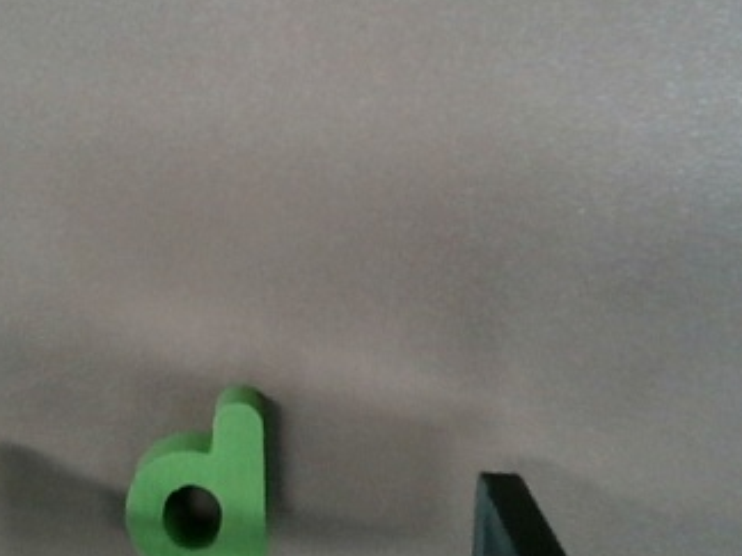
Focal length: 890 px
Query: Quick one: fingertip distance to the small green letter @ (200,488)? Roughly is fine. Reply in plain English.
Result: I'd put it at 1 cm.
